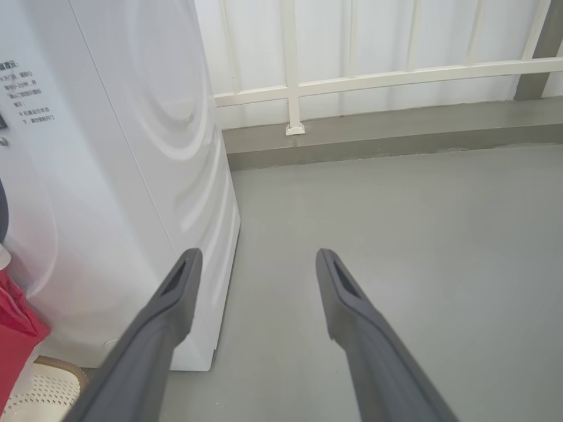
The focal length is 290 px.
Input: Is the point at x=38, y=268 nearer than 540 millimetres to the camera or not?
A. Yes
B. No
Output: A.
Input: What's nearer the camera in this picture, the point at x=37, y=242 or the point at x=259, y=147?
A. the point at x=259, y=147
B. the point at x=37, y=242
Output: B.
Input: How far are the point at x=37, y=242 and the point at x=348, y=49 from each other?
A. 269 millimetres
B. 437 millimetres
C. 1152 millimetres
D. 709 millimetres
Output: C.
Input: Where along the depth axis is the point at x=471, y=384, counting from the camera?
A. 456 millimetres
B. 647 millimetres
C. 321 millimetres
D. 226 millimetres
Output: A.
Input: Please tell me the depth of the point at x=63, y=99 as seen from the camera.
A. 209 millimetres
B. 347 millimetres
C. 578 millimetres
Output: A.
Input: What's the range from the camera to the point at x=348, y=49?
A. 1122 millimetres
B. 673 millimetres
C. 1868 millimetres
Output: A.
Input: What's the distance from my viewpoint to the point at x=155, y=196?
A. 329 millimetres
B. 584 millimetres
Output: A.
